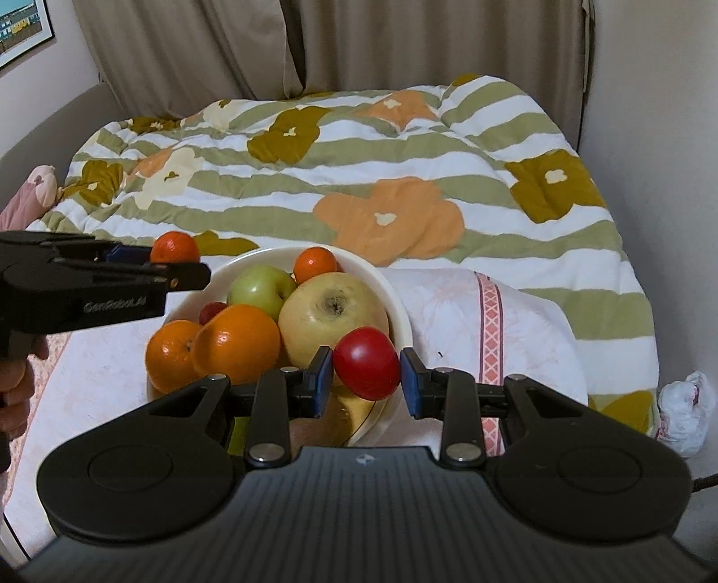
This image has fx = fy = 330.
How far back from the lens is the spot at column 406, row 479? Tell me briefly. The spot at column 406, row 479 sits about 51 millimeters away.
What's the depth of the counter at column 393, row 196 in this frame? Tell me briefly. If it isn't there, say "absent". absent
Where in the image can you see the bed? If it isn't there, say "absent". column 404, row 148
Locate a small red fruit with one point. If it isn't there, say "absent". column 367, row 362
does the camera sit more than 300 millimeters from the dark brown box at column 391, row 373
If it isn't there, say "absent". absent
